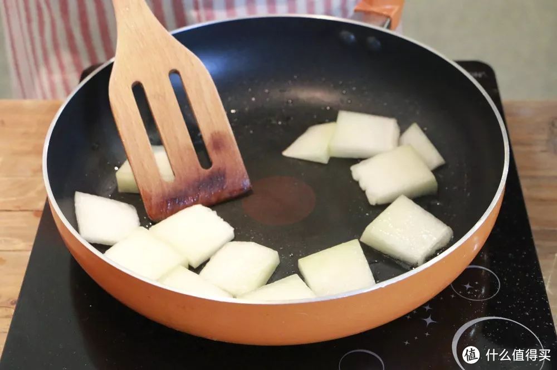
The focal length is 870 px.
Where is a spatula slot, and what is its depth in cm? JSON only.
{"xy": [148, 121], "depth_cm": 58.8}
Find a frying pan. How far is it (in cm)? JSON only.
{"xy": [294, 189], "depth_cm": 54.9}
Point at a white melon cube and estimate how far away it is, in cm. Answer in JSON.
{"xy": [406, 232], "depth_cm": 50.0}
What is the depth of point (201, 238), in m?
0.503
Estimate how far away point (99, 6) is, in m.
0.623
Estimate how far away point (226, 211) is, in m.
0.537
